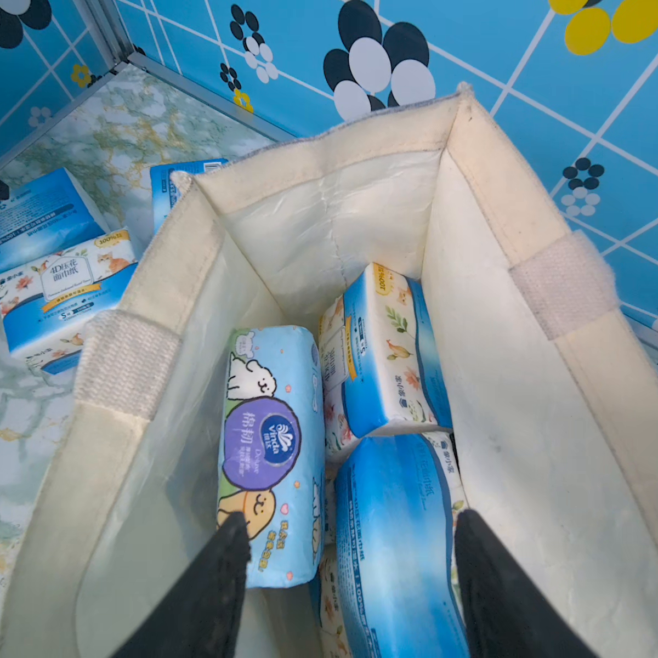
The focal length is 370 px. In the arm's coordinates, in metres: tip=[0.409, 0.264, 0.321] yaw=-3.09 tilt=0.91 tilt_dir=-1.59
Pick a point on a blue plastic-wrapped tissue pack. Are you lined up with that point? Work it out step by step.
Blue plastic-wrapped tissue pack: pixel (273, 462)
Going straight down, the gripper lands at: (326, 520)
Offset right in the image ≈ -0.027 m
Offset up in the image ≈ 0.023 m
Image right, in the arm's axes = (cos(yaw), sin(yaw)) = (cos(-3.09), sin(-3.09)) = (-0.999, -0.052)
Image up, in the arm's axes = (-sin(yaw), cos(yaw)) = (0.052, -0.999)
Move = offset right × image right + offset up × image up = -0.027 × (-0.999, -0.052) + 0.023 × (0.052, -0.999) = (0.028, -0.022) m
New position = tip + move = (0.409, 0.264) + (0.028, -0.022) = (0.437, 0.242) m
Length of the move = √(0.028² + (-0.022)²) = 0.036 m
Lined up (within 0.02 m)? 0.036 ≥ 0.02, so no
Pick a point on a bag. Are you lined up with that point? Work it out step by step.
Bag: pixel (412, 190)
Going straight down, the gripper lands at: (326, 520)
Offset right in the image ≈ 0.043 m
Offset up in the image ≈ 0.163 m
Image right, in the arm's axes = (cos(yaw), sin(yaw)) = (cos(-3.09), sin(-3.09)) = (-0.999, -0.052)
Image up, in the arm's axes = (-sin(yaw), cos(yaw)) = (0.052, -0.999)
Move = offset right × image right + offset up × image up = 0.043 × (-0.999, -0.052) + 0.163 × (0.052, -0.999) = (-0.034, -0.165) m
New position = tip + move = (0.409, 0.264) + (-0.034, -0.165) = (0.375, 0.099) m
Length of the move = √((-0.034)² + (-0.165)²) = 0.168 m
Lined up (within 0.02 m)? 0.168 ≥ 0.02, so no
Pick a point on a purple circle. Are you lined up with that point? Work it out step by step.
Purple circle: pixel (262, 428)
Going straight down, the gripper lands at: (326, 520)
Offset right in the image ≈ -0.033 m
Offset up in the image ≈ 0.038 m
Image right, in the arm's axes = (cos(yaw), sin(yaw)) = (cos(-3.09), sin(-3.09)) = (-0.999, -0.052)
Image up, in the arm's axes = (-sin(yaw), cos(yaw)) = (0.052, -0.999)
Move = offset right × image right + offset up × image up = -0.033 × (-0.999, -0.052) + 0.038 × (0.052, -0.999) = (0.035, -0.036) m
New position = tip + move = (0.409, 0.264) + (0.035, -0.036) = (0.444, 0.228) m
Length of the move = √(0.035² + (-0.036)²) = 0.050 m
Lined up (within 0.02 m)? 0.050 ≥ 0.02, so no
